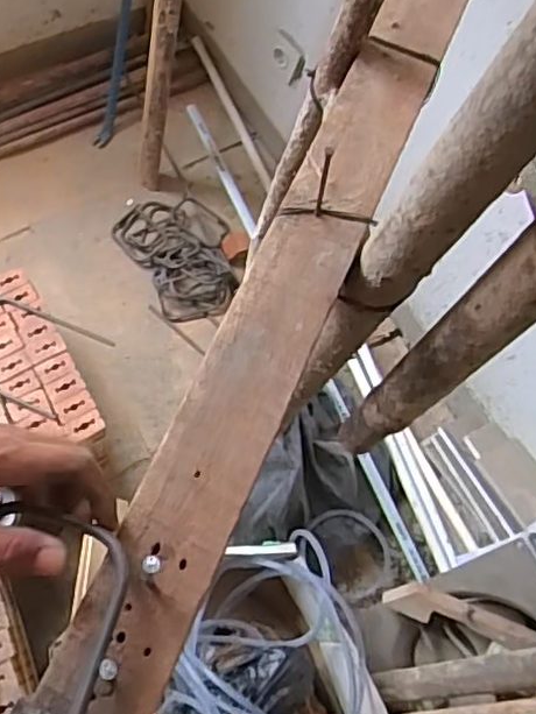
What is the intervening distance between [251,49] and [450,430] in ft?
2.965

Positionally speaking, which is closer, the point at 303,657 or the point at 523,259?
the point at 523,259

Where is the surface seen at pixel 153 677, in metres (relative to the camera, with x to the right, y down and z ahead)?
(-0.060, 0.162, 0.363)

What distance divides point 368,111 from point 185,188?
3.657 ft

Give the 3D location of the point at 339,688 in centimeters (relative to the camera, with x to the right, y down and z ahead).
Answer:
(9.7, 49.3, 111.6)

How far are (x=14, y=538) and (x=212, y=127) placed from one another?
1.491 meters

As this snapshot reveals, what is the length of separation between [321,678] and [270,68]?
116.5 centimetres

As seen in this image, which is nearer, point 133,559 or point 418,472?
point 133,559

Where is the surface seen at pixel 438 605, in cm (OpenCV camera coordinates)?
(25.3, 38.0, 117.4)

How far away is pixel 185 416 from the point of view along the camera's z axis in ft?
1.354

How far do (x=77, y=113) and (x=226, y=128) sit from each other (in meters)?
0.362

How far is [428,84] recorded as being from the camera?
0.527 metres

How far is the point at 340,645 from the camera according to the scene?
1087 millimetres

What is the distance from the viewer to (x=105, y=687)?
358mm

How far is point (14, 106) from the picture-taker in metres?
1.537

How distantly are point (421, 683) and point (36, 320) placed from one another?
796 mm

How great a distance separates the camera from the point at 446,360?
0.495 m

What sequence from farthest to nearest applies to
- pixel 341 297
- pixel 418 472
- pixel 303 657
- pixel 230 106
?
pixel 230 106
pixel 418 472
pixel 303 657
pixel 341 297

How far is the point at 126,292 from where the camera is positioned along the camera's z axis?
1.463 m

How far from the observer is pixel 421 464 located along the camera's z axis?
1.449m

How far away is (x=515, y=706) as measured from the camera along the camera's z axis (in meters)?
0.900

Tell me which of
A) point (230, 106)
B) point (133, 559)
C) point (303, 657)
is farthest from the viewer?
point (230, 106)
